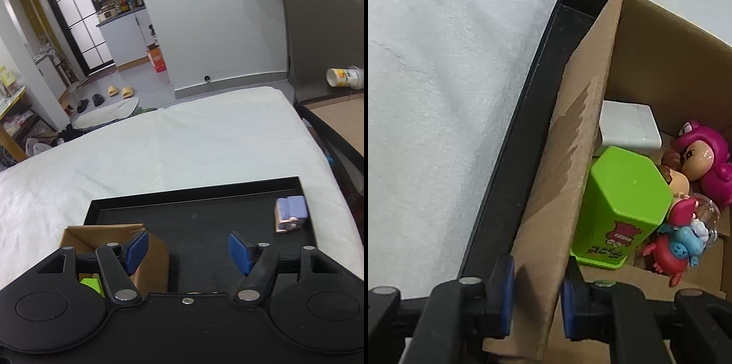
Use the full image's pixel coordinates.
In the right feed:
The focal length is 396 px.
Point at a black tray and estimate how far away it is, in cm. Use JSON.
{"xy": [522, 136], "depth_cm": 25.5}
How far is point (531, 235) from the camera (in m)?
0.171
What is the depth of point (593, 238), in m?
0.200
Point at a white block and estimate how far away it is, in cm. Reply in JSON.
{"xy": [630, 128], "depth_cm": 24.9}
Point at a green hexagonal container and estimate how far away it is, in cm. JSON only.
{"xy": [622, 205], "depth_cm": 18.6}
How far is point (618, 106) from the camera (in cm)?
25.6
